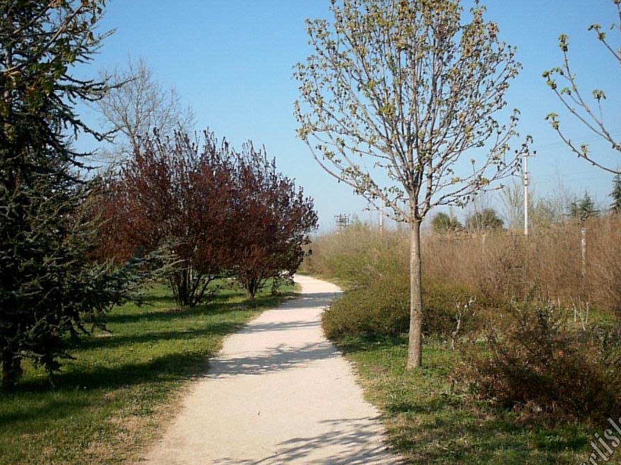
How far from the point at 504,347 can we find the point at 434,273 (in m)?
12.0

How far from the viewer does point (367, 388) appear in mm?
9009

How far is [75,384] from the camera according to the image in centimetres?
974

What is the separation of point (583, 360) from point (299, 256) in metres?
20.3

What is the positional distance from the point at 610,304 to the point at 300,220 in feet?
52.3

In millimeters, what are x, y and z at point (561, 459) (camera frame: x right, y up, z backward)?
(2183, -1983, -5429)

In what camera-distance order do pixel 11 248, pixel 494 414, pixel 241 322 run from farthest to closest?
pixel 241 322 → pixel 11 248 → pixel 494 414

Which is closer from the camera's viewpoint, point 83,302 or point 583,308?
point 83,302

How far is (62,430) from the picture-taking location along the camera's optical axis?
23.2 ft

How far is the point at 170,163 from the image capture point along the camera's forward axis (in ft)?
71.0

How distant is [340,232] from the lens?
40722 millimetres

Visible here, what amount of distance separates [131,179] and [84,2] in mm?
17100

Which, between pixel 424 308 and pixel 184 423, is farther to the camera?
pixel 424 308

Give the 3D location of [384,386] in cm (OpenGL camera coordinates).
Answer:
(105, -219, -889)

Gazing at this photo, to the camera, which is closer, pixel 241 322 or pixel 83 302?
pixel 83 302

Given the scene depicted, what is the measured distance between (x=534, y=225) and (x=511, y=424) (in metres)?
12.8

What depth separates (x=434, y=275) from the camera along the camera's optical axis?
18.7 metres

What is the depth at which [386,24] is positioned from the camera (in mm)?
8951

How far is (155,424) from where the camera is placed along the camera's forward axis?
24.6 feet

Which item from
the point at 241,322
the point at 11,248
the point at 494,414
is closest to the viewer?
the point at 494,414

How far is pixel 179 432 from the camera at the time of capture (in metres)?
7.16

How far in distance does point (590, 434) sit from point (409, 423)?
1870mm

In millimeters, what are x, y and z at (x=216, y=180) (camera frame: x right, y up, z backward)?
(-3261, 1820, -21783)
